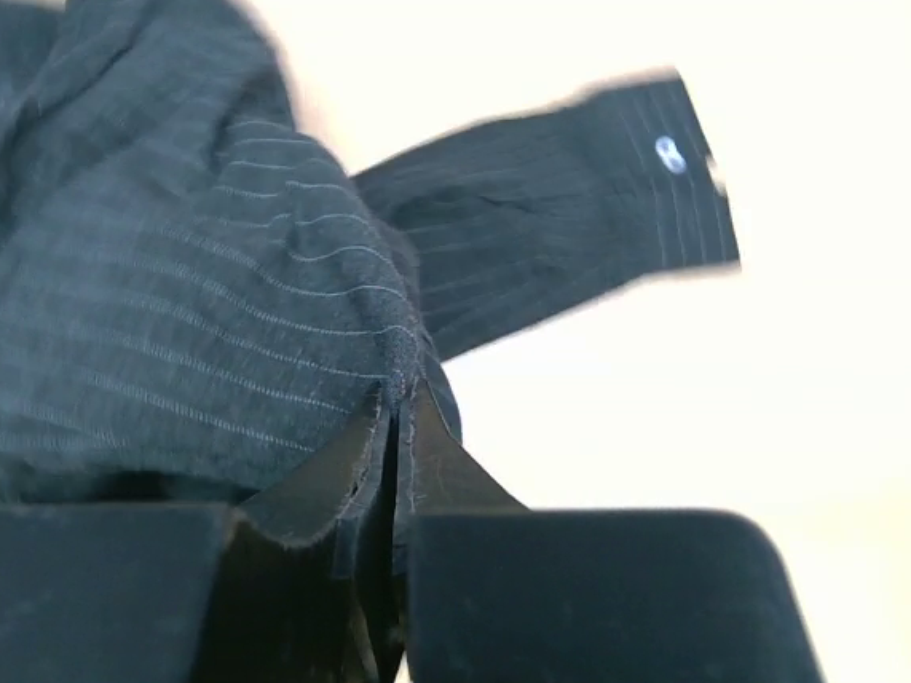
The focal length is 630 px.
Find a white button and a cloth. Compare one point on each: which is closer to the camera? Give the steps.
White button: pixel (666, 147), depth ~ 33.6 cm
Cloth: pixel (161, 294), depth ~ 23.9 cm
Compare the depths: 23.9 < 33.6
Answer: cloth
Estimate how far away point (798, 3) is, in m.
0.363
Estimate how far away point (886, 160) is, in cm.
34.7
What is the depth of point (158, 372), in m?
0.229
